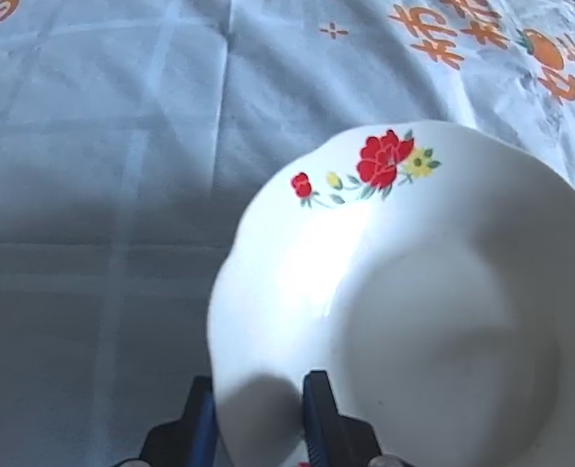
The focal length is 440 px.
Estimate, in the real 3D scene, the distance from pixel (541, 0) to pixel (277, 158). Don't use digits.

Forty-one centimetres.

Estimate, in the real 3D scene, the distance from pixel (70, 51) to pixel (539, 93). Don't use digits.

Thirty-seven centimetres.

Estimate, in the real 3D scene, the distance from pixel (199, 9) to pixel (175, 444). Don't use digits.

Thirty-two centimetres.

Checking: how far is pixel (277, 158) from my camera right now? Don't use digits.

Twenty-five centimetres.

Which one is less deep in the scene, pixel (78, 51) or pixel (541, 0)?

Pixel (78, 51).

distance camera pixel (539, 93)
Don't use digits.

Thirty-one centimetres.

Is pixel (70, 51) more than 13 centimetres from where the picture was taken? True or false?

True.

Depth to pixel (199, 9), please. Don't use digits.

Thirty centimetres.

